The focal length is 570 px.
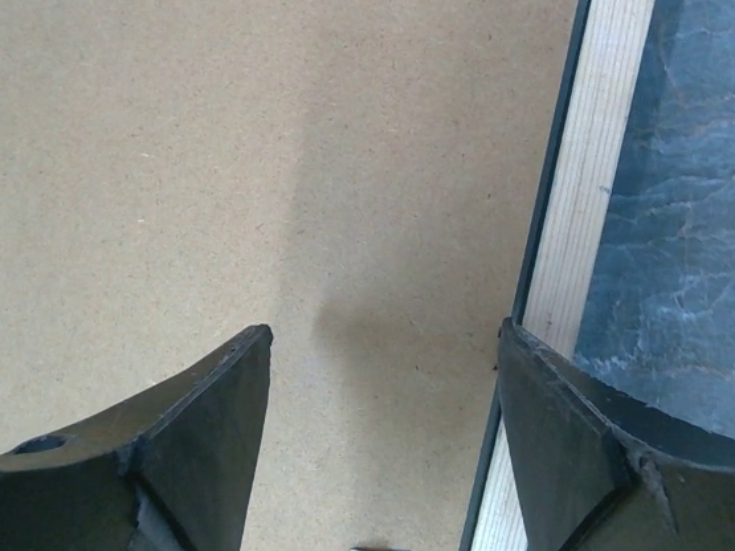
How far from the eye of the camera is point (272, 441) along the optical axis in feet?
0.60

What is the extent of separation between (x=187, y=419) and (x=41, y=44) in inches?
7.18

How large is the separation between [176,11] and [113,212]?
0.231 feet

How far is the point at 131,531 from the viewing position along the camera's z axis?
0.07 meters

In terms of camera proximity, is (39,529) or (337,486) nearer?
(39,529)

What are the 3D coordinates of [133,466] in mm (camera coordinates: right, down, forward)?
(-28, 23, 69)

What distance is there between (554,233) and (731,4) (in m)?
0.08

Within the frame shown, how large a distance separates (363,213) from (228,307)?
0.06 meters

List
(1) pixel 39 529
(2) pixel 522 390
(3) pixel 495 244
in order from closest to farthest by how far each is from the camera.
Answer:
(1) pixel 39 529, (2) pixel 522 390, (3) pixel 495 244

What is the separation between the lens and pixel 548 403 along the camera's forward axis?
9.9cm

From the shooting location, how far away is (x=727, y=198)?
149mm

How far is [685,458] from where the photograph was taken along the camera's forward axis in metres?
0.06

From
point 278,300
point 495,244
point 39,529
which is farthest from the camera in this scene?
point 278,300

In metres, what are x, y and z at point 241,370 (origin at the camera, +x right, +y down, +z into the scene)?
(-0.025, 0.019, 0.117)

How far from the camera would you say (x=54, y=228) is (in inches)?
8.23

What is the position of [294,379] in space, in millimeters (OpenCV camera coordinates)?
(-22, 32, 179)

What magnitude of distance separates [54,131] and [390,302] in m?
0.14

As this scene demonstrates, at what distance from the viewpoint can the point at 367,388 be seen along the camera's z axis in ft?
0.56

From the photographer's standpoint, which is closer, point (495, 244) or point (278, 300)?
point (495, 244)

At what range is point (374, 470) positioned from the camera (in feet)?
0.57

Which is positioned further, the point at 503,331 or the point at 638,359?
the point at 638,359

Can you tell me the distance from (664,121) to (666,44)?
21 mm

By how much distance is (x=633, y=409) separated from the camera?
0.287ft
